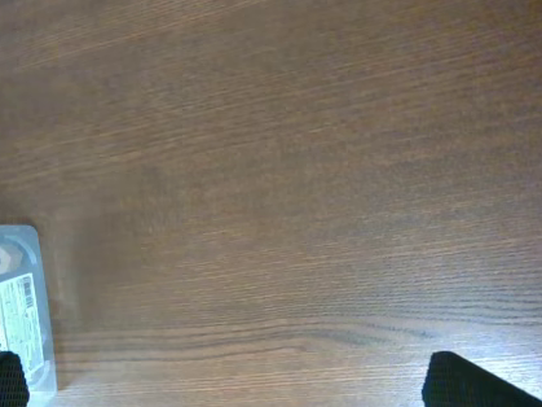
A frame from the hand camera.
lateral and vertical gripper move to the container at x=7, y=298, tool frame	Left: 16.4 cm and down: 11.7 cm
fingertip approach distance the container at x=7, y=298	19.2 cm
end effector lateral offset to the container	Left: 16.4 cm
